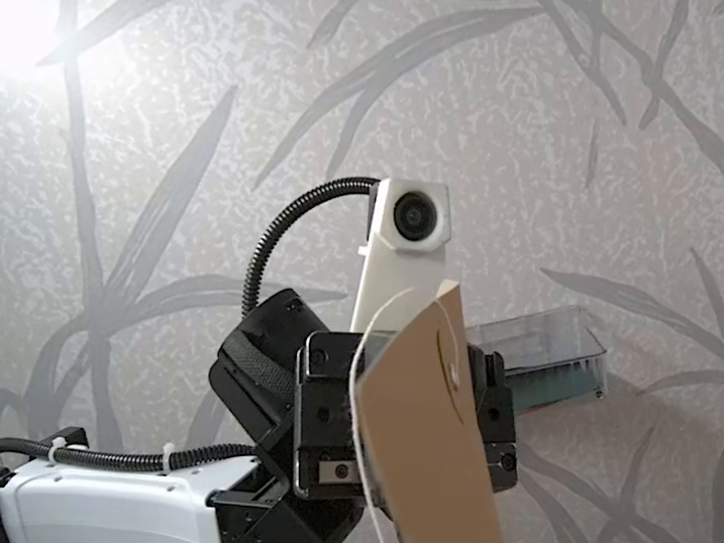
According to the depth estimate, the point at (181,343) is 85 centimeters from the camera.
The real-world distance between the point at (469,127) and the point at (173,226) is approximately 35 centimeters.
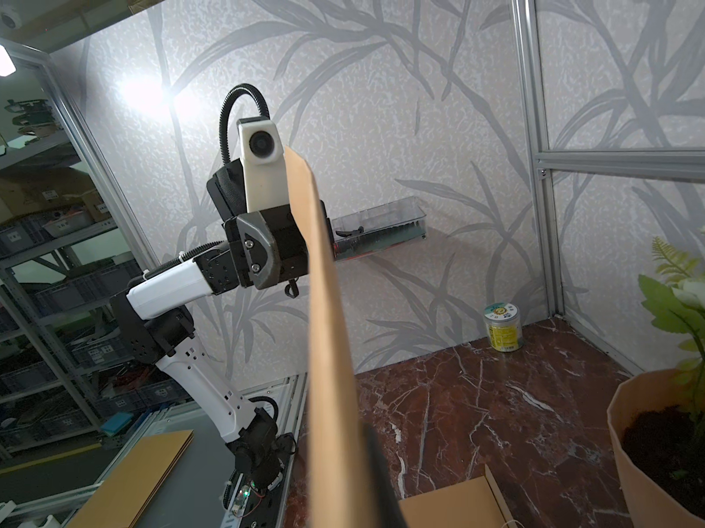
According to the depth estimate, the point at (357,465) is 7 centimeters from the camera.
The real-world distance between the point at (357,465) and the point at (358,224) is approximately 71 centimeters.
